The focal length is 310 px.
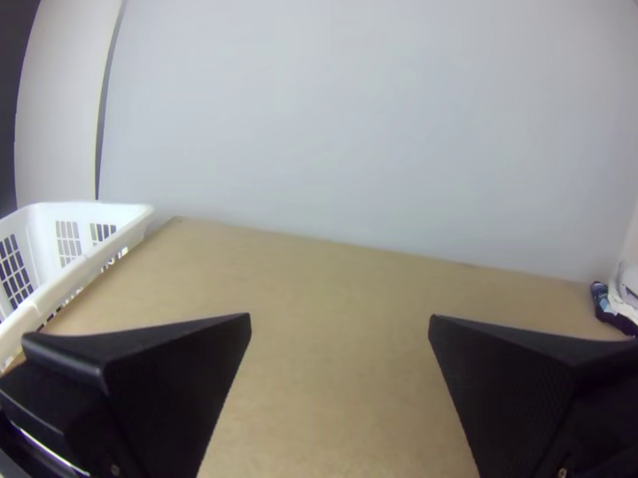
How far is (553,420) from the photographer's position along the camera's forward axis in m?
0.04

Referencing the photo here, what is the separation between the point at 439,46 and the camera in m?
0.59

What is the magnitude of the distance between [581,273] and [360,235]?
32.68 inches

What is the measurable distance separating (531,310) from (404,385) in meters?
0.33

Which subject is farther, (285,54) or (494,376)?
(285,54)

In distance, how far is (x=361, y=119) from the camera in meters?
0.66

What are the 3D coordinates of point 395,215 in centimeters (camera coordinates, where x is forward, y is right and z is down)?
(73.8, 18.9, -5.9)

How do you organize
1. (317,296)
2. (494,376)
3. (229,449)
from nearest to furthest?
(494,376), (229,449), (317,296)

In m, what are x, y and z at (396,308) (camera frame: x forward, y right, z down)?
(0.378, 0.099, 0.090)

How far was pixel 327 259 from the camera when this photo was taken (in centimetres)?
48.3

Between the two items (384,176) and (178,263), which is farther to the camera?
(384,176)

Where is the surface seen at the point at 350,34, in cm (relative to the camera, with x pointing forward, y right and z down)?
(59.5, 6.5, -47.9)

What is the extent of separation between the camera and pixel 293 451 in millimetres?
176

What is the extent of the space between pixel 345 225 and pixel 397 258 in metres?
0.24

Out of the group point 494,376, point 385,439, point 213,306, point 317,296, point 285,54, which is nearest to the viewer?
point 494,376

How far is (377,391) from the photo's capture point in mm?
241

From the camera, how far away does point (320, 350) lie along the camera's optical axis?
285 millimetres

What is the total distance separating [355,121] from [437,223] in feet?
1.07

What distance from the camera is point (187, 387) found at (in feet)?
0.21

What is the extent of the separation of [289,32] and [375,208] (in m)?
0.48

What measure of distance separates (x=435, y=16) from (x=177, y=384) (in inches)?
32.44

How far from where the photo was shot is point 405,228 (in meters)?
0.75

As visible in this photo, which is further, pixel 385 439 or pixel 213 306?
pixel 213 306
